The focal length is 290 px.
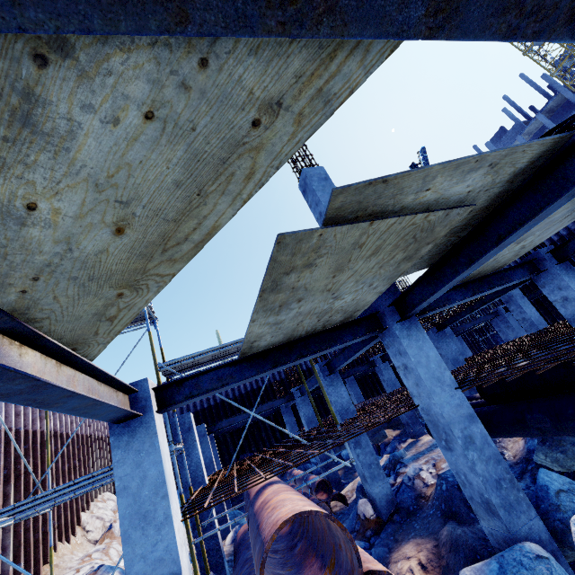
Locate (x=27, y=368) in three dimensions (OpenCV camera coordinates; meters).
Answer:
(-1.94, 0.61, 2.15)

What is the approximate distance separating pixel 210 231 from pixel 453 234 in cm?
339

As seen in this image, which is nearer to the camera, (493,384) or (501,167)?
(501,167)

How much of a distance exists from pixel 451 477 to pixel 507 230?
705 cm

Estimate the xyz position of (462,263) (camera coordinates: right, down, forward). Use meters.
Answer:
(2.54, -0.35, 4.18)

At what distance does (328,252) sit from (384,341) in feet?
12.8

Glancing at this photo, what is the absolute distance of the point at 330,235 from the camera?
2545 millimetres

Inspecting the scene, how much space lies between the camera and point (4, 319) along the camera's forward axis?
6.10 ft

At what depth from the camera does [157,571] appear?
348 centimetres

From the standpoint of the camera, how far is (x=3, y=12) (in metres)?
0.56

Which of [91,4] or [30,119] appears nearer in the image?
[91,4]

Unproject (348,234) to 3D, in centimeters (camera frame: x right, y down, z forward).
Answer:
(56, -49, 264)

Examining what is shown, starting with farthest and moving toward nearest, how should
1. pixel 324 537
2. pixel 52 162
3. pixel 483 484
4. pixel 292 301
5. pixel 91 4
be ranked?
pixel 324 537, pixel 483 484, pixel 292 301, pixel 52 162, pixel 91 4

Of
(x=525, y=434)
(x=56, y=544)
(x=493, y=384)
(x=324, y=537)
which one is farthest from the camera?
(x=56, y=544)

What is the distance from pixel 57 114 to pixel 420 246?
141 inches

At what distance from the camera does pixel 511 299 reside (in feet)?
43.5

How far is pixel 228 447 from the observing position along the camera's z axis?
69.5 feet

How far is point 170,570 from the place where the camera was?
11.5ft

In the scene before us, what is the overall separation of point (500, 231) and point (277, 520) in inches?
187

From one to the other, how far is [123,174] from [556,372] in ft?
23.8

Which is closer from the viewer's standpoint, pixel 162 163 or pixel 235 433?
pixel 162 163

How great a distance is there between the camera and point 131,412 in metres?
3.83

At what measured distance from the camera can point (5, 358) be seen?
195 cm
